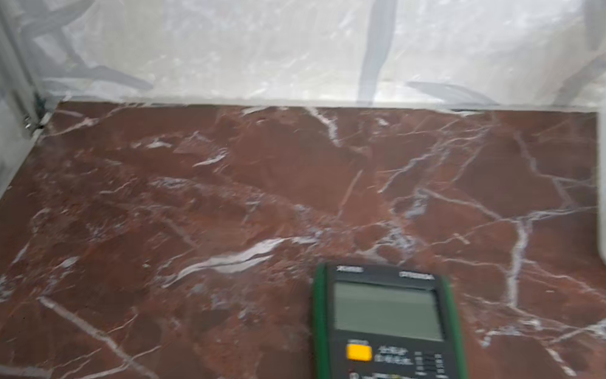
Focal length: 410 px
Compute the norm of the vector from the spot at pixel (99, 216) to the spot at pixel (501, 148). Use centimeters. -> approximately 36.7 cm
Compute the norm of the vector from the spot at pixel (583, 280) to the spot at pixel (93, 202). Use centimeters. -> approximately 38.4 cm
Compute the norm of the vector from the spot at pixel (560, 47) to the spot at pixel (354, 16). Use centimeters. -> approximately 20.4 cm
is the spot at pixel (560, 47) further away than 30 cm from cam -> yep
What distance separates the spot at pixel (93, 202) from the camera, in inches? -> approximately 13.3 in
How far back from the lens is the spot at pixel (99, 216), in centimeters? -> approximately 32.6 cm
